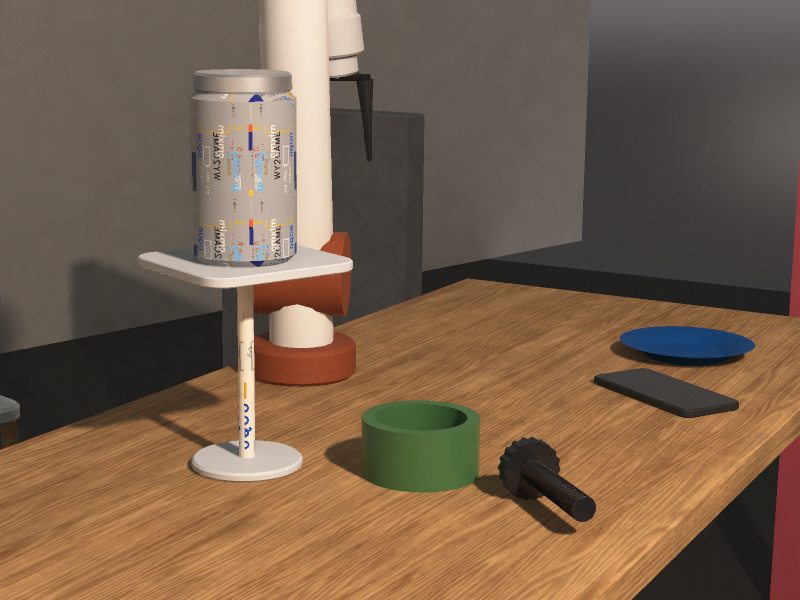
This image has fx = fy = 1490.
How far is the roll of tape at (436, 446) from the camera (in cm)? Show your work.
Real size ≈ 9.5 cm
Edge pixels: (361, 446), (479, 446)
Size in pixels = 479 − 361 = 118 px
Depth = focal length × real size / size in pixels = 1490 × 9.5 / 118 = 120.0 cm
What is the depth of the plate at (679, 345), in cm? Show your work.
Real size ≈ 13.8 cm
Edge pixels: (621, 341), (750, 350)
Size in pixels = √((750 − 621)² + (350 − 341)²) = 129 px
Depth = focal length × real size / size in pixels = 1490 × 13.8 / 129 = 159.4 cm
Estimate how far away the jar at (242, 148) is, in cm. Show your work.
Real size ≈ 15.1 cm
Edge pixels: (242, 69), (242, 266)
Size in pixels = 266 − 69 = 197 px
Depth = focal length × real size / size in pixels = 1490 × 15.1 / 197 = 114.2 cm
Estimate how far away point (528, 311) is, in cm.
183.9
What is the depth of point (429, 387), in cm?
148.9
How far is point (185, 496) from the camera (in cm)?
116.8
